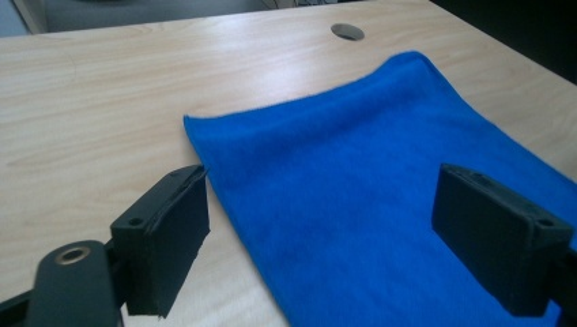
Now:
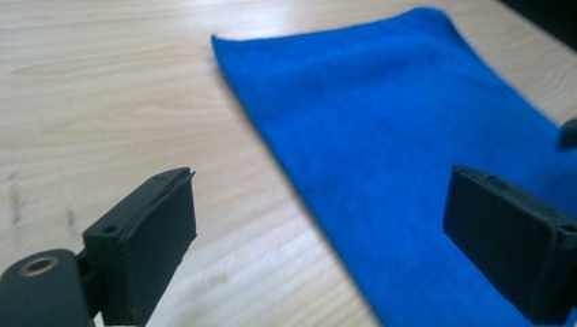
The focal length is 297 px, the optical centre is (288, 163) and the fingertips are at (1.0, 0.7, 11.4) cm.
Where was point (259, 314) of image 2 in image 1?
out of view
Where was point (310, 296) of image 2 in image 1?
out of view
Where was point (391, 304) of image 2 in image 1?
out of view
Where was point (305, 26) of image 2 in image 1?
[284, 97]
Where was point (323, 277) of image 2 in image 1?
out of view
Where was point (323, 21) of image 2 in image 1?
[303, 90]
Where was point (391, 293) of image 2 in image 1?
out of view
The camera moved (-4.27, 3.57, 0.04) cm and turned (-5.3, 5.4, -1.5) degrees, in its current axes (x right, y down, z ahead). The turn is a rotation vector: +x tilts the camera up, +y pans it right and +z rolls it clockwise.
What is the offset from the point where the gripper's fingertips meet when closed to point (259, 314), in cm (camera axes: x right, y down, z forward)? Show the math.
Match in image 1: out of view, so can't triangulate
Depth by eye ≈ 14.3 cm
Right of the camera = (x - centre x) × depth / focal length = (259 - 288) × 14.3 / 297 = -1.4 cm
Down from the camera = (y - centre y) × depth / focal length = (314 - 163) × 14.3 / 297 = 7.3 cm
From the fingertips = (right, down, depth) - fingertips = (-1.4, 7.3, 14.3) - (1.0, 0.7, 11.4) = (-2.4, 6.6, 2.9) cm
Between the fingers? no
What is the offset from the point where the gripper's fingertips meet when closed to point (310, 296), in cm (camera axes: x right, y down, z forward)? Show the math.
Match in image 1: out of view, so can't triangulate
Depth by eye ≈ 15.4 cm
Right of the camera = (x - centre x) × depth / focal length = (310 - 288) × 15.4 / 297 = 1.1 cm
Down from the camera = (y - centre y) × depth / focal length = (296 - 163) × 15.4 / 297 = 6.9 cm
From the fingertips = (right, down, depth) - fingertips = (1.1, 6.9, 15.4) - (1.0, 0.7, 11.4) = (0.1, 6.2, 4.0) cm
Between the fingers? no
